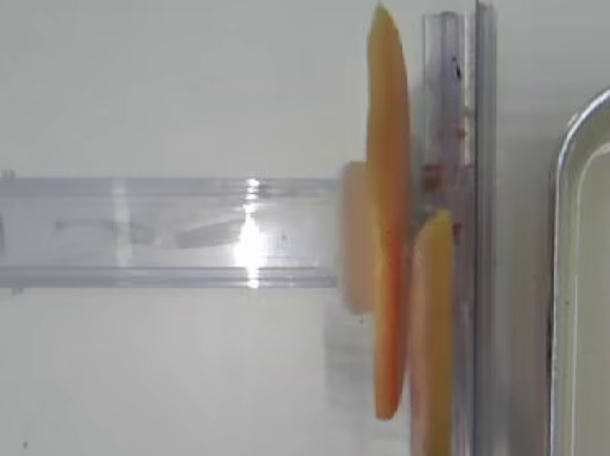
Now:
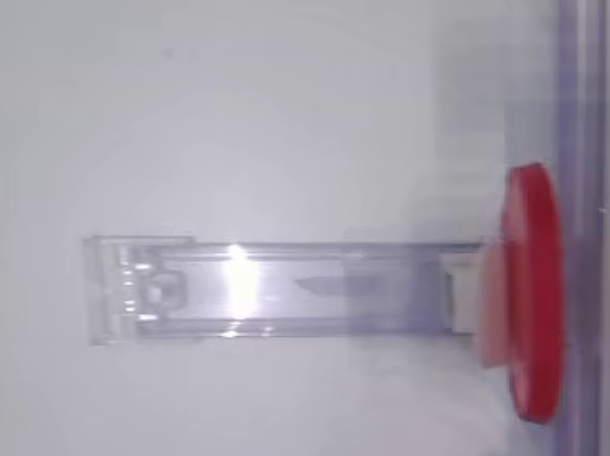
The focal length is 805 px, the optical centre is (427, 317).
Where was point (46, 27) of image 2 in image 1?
out of view
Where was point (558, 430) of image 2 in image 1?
out of view
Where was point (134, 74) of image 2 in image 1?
out of view
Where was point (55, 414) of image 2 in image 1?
out of view
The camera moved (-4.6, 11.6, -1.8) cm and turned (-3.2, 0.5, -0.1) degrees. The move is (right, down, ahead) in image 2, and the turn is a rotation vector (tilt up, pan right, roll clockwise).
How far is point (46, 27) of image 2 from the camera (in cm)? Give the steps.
Same point in image 1: out of view, so can't triangulate
Depth ~ 27.8 cm
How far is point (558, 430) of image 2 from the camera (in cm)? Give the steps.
Same point in image 1: out of view, so can't triangulate
Depth ~ 31.0 cm
